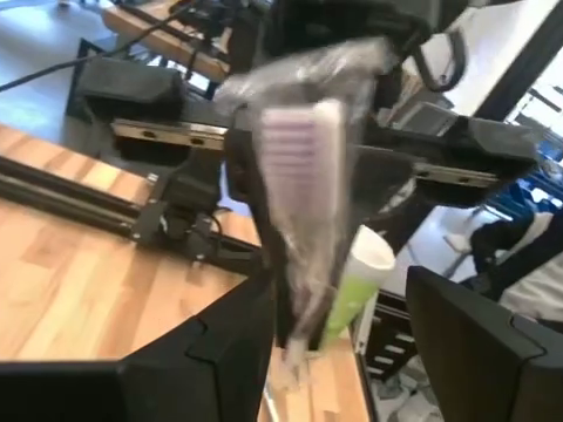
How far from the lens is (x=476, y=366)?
0.222 feet

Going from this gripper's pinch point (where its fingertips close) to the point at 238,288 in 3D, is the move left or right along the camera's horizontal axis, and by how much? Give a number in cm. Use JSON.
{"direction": "left", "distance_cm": 2.9}

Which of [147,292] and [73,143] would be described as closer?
[147,292]

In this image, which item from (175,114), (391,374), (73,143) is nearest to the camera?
(175,114)

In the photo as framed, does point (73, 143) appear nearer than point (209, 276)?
No

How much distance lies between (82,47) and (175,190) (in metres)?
2.156

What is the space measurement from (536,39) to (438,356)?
0.587 metres

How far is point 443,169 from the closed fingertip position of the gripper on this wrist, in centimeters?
8.9

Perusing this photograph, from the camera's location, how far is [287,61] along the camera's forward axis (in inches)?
5.77

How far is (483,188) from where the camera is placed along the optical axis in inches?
6.88

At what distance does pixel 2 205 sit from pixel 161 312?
11.29 inches

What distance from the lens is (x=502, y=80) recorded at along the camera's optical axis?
0.532 meters

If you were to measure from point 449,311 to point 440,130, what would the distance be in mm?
109

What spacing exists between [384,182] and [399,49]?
49 mm

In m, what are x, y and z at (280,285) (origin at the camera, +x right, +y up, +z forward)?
(0.000, -0.027, 0.137)

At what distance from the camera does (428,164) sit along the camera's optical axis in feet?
0.544

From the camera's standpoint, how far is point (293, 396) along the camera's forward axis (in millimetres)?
546

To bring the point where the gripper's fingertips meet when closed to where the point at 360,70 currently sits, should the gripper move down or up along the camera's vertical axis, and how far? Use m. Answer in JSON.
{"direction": "up", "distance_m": 0.071}

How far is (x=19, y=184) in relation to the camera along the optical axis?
0.623 m

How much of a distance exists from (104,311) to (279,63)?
0.486m

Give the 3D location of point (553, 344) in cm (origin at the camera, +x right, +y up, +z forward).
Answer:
(4.6, -2.2, 6.0)

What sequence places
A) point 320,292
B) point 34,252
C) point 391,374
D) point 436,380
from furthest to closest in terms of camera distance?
point 391,374, point 34,252, point 320,292, point 436,380

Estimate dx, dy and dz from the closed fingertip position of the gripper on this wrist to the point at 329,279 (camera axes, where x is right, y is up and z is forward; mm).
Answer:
(-1, -5, 27)

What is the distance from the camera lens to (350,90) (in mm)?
138

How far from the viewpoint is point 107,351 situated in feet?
1.591

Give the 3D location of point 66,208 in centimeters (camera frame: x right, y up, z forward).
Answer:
(-34.1, 0.5, 62.8)

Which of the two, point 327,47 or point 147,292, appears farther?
point 147,292
